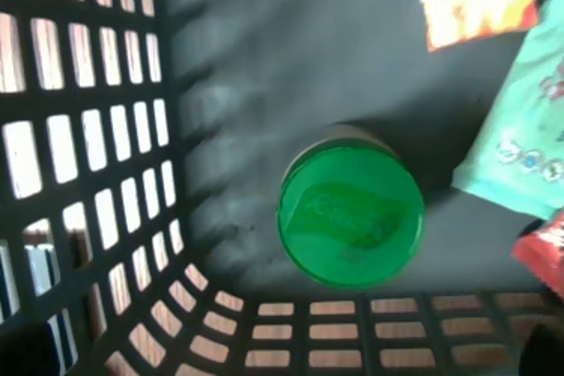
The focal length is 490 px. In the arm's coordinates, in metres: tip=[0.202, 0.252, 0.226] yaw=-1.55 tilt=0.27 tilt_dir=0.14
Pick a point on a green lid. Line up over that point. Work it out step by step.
Green lid: pixel (352, 203)
Going straight down, the gripper lands at: (292, 203)
Gap right in the image ≈ 0.026 m
Gap up in the image ≈ 0.000 m
Image right, in the arm's axes = (cos(yaw), sin(yaw)) = (cos(-1.55), sin(-1.55)) = (0.021, -1.000)
Image up, in the arm's axes = (-sin(yaw), cos(yaw)) = (1.000, 0.021)
Move = gap right × image right + gap up × image up = 0.026 × (0.021, -1.000) + 0.000 × (1.000, 0.021) = (0.001, -0.026) m
Goal = tip + move = (0.202, 0.252) + (0.001, -0.026) = (0.203, 0.226) m
Length of the move = √(0.001² + (-0.026)²) = 0.026 m
Lined up to begin with (within 0.02 m)? 0.026 ≥ 0.02, so no
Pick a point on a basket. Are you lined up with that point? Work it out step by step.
Basket: pixel (32, 146)
Going straight down, the gripper lands at: (292, 203)
Gap right in the image ≈ -0.091 m
Gap up in the image ≈ 0.029 m
Image right, in the arm's axes = (cos(yaw), sin(yaw)) = (cos(-1.55), sin(-1.55)) = (0.021, -1.000)
Image up, in the arm's axes = (-sin(yaw), cos(yaw)) = (1.000, 0.021)
Move = gap right × image right + gap up × image up = -0.091 × (0.021, -1.000) + 0.029 × (1.000, 0.021) = (0.027, 0.092) m
Goal = tip + move = (0.202, 0.252) + (0.027, 0.092) = (0.229, 0.344) m
Length of the move = √(0.027² + 0.092²) = 0.096 m
Lined up (within 0.02 m)? 0.096 ≥ 0.02, so no
